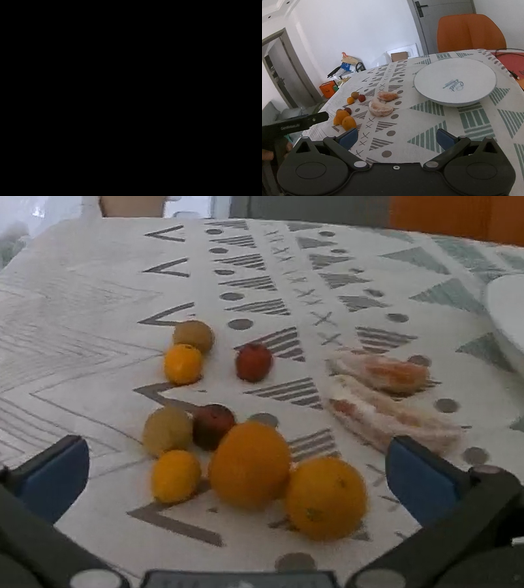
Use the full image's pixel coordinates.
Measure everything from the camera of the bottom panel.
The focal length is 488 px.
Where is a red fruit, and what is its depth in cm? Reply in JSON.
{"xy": [252, 362], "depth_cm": 30.8}
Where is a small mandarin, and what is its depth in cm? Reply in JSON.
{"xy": [178, 475], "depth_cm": 22.3}
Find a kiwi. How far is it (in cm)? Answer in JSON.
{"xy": [192, 333], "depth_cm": 31.9}
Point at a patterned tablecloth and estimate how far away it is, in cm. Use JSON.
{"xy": [86, 340], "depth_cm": 33.3}
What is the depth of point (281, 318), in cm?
36.7
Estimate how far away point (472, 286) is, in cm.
45.6
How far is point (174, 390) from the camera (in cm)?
29.7
